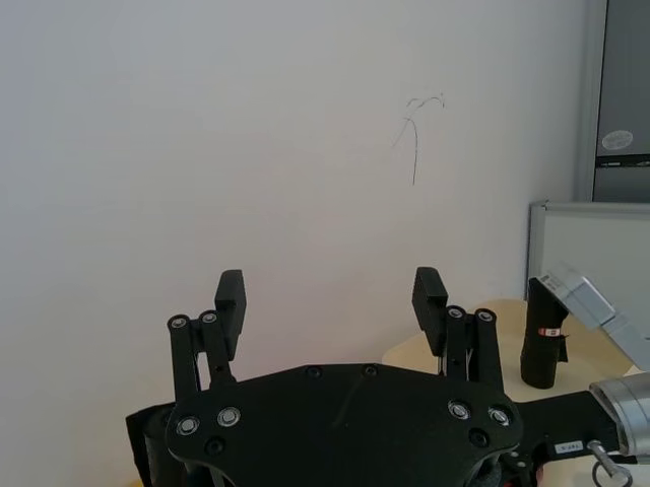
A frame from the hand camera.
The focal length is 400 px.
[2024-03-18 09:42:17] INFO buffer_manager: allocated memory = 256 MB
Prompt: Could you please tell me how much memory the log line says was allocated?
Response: The log line says that 256 MB of memory was allocated.

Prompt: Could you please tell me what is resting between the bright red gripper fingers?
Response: The gripper fingers are actually black, and there is nothing between them.

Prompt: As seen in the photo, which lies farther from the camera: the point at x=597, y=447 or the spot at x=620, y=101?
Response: The spot at x=620, y=101

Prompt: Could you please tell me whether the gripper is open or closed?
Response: It is open.

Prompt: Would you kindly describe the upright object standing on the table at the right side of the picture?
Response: It is a black, roughly cylindrical object with a small red and white band around it.

